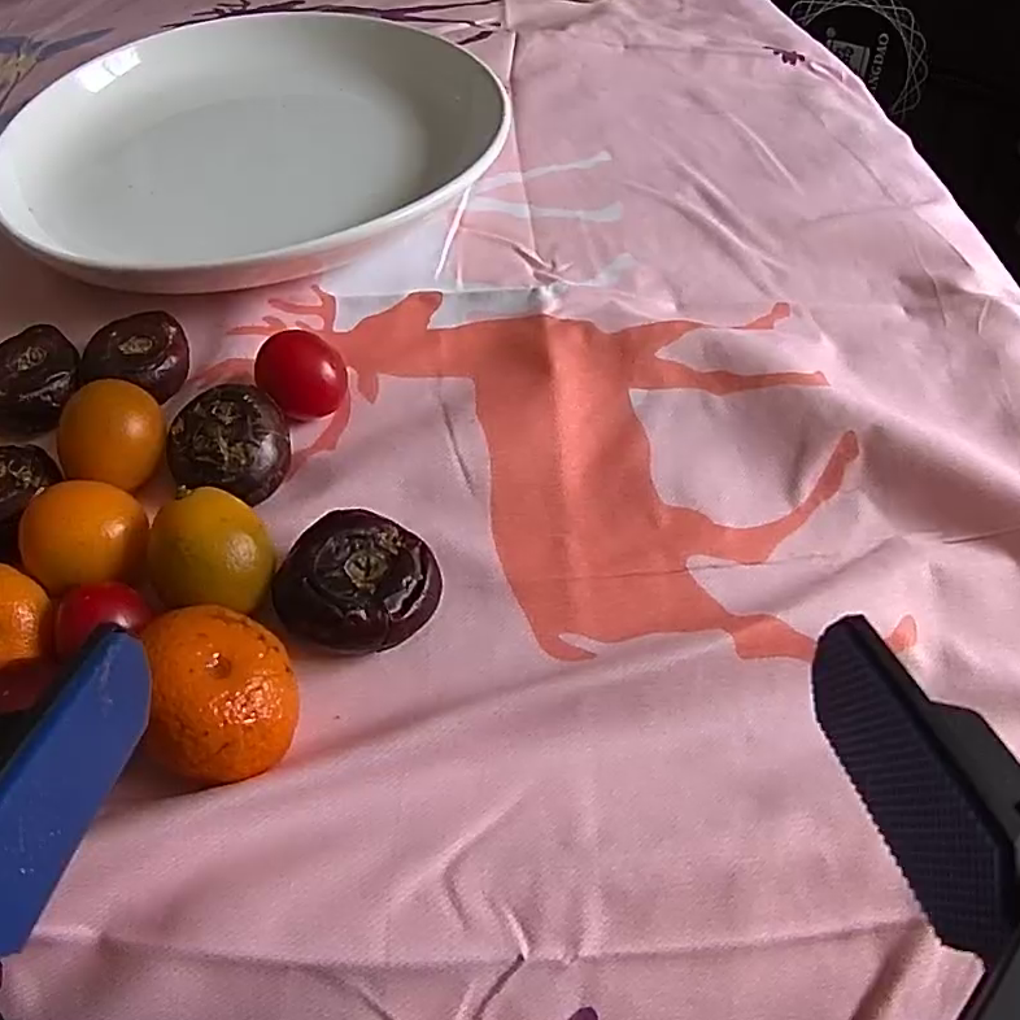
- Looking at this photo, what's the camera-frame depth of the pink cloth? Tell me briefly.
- It's roughly 0.277 m from the lens.
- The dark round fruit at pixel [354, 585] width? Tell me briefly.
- 0.042 m, roughly.
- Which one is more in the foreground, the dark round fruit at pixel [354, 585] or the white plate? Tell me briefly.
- The dark round fruit is in front.
